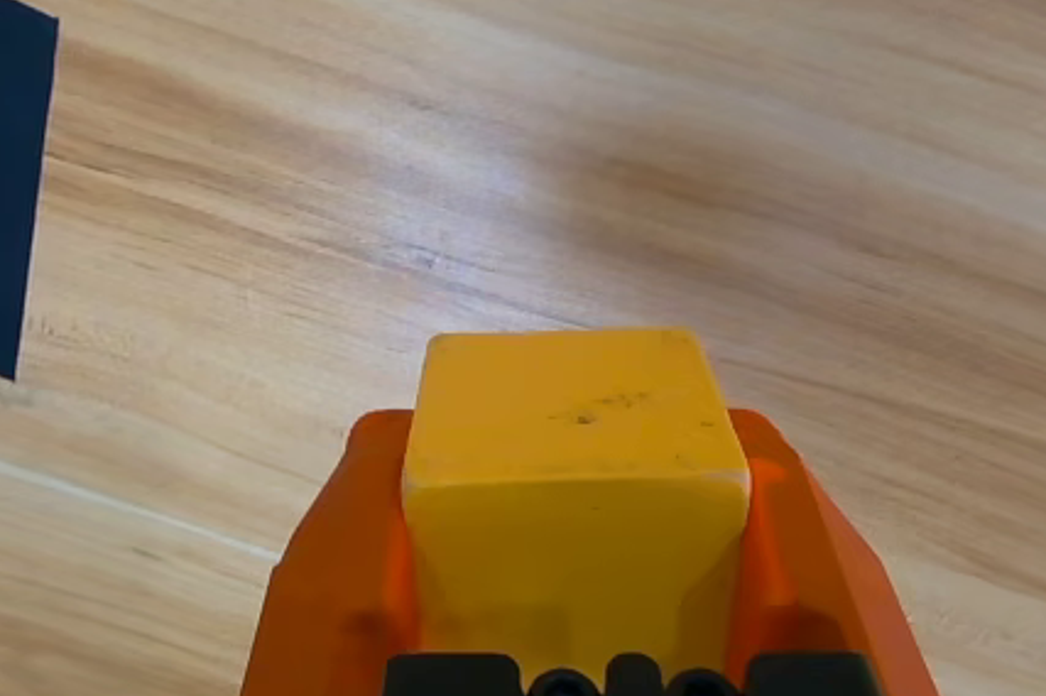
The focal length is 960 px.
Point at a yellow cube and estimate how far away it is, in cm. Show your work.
Pixel: (576, 466)
Endpoints: (405, 506), (745, 506)
Span in the image = 745 - 405 = 340 px
Real span ≈ 4.1 cm
Depth = focal length * real span / span in the image = 960 * 4.1 / 340 = 11.6 cm
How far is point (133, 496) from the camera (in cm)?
28.5
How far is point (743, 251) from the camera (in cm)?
24.1
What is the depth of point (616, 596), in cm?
12.2
